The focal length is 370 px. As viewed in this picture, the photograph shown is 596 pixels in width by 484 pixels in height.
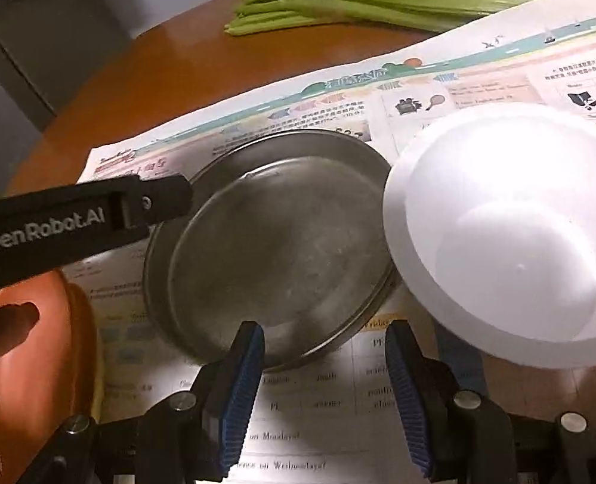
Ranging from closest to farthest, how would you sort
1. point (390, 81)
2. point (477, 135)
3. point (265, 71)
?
point (477, 135) → point (390, 81) → point (265, 71)

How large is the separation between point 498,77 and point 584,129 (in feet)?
0.40

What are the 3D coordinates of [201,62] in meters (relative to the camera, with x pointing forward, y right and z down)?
(0.369, -0.113, -0.201)

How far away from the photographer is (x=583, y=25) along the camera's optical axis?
16.5 centimetres

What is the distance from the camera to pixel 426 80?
0.22 meters

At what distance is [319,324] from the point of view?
6.22 inches

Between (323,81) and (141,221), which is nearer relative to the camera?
(141,221)

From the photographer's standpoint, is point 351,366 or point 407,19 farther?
point 407,19

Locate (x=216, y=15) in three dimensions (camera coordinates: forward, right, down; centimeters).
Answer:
(46.7, -13.0, -33.9)

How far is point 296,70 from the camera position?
286 millimetres

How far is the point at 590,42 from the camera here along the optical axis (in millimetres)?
168

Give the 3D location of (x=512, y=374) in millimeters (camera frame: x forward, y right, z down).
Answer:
(117, 82, 52)

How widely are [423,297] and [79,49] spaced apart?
47.80 inches

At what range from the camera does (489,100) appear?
0.647ft

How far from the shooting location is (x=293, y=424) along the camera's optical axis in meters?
0.14

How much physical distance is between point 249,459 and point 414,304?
97mm

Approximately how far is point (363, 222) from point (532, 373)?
0.349 ft

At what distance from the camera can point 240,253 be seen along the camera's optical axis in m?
0.20

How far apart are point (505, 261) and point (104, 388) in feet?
0.72

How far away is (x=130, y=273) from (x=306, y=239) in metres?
0.12

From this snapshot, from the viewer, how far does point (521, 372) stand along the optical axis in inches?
4.56

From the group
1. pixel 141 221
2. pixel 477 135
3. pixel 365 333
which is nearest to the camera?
pixel 141 221
